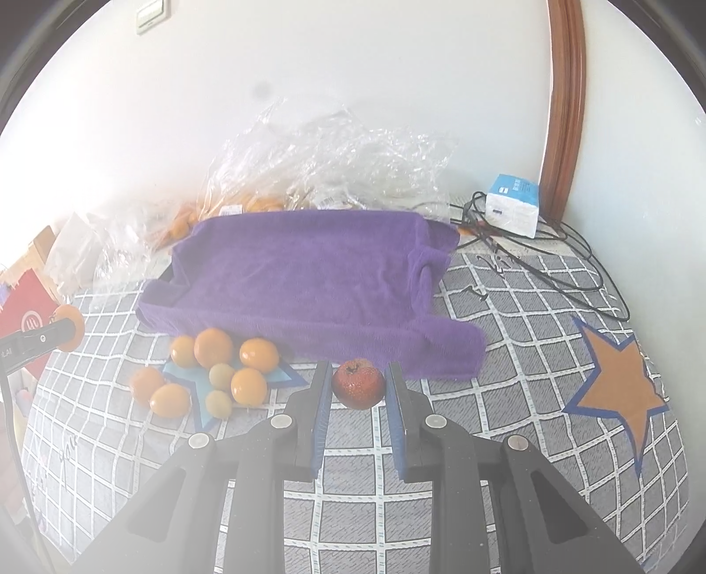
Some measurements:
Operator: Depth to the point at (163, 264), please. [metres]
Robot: 0.368
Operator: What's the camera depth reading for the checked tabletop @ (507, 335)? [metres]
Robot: 0.224
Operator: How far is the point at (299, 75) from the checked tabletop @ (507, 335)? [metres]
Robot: 0.497
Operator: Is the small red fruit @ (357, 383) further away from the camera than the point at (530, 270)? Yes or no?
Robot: no
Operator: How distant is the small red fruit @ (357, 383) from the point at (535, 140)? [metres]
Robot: 0.596
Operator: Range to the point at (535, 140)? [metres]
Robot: 0.403
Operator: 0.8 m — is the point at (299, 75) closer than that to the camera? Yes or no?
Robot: yes
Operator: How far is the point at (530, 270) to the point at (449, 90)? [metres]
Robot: 0.346
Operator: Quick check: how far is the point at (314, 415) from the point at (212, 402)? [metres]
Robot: 0.161
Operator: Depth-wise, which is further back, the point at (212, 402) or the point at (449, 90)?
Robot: point at (449, 90)
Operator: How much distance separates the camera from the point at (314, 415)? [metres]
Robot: 0.078
